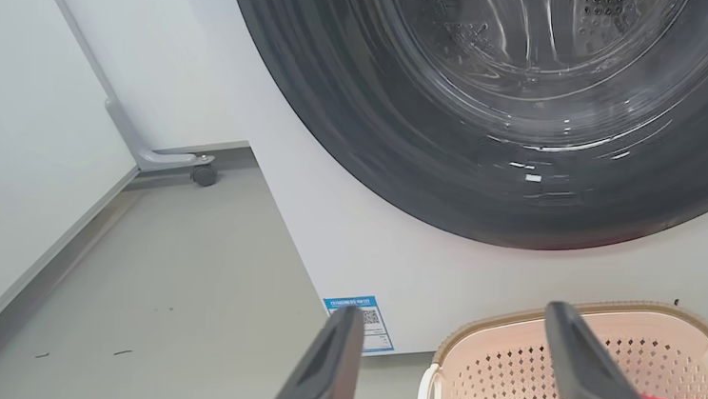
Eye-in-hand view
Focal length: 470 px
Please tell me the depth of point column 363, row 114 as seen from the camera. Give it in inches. It's about 14.9 inches away.
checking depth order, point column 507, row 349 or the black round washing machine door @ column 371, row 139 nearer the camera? Looks like the black round washing machine door @ column 371, row 139.
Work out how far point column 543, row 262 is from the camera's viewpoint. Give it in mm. Looks like 453 millimetres.
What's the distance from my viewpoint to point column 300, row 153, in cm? Around 43.9 centimetres.
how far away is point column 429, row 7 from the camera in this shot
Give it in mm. It's roughly 377 millimetres from the lens.
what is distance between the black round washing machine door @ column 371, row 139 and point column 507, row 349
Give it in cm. Somewhere around 25.6 centimetres.
